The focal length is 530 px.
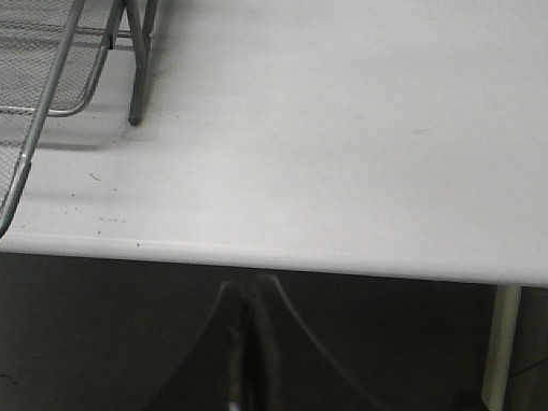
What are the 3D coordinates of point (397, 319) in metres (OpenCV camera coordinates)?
(0.228, 0.209, 1.014)

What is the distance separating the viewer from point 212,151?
436 mm

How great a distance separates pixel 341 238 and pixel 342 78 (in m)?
0.16

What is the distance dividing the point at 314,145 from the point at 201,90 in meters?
0.11

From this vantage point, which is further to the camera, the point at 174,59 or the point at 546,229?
the point at 174,59

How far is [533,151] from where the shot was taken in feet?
1.47

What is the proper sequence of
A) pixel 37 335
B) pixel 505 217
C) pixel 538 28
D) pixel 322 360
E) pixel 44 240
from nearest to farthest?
pixel 322 360, pixel 44 240, pixel 505 217, pixel 538 28, pixel 37 335

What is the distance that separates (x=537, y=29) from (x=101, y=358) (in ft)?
2.87

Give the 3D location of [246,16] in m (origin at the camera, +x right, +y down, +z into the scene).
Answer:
(-0.027, -0.185, 0.511)

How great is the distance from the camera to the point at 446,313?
1027 mm

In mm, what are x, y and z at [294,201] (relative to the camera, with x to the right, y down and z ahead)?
(16, -3, 416)

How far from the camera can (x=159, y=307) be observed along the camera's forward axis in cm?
102.0

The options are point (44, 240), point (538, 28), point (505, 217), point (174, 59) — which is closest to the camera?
point (44, 240)

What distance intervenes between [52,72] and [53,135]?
0.13 meters

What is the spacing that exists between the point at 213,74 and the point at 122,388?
0.71m

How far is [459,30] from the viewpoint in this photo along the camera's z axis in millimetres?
512

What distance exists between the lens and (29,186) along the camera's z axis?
16.25 inches

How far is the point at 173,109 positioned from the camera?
45.4 cm

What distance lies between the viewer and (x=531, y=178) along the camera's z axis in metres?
0.44

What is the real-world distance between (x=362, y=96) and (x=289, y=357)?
41.2 centimetres

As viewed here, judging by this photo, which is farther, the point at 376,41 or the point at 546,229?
the point at 376,41

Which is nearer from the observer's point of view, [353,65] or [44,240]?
[44,240]

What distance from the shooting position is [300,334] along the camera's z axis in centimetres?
8.9
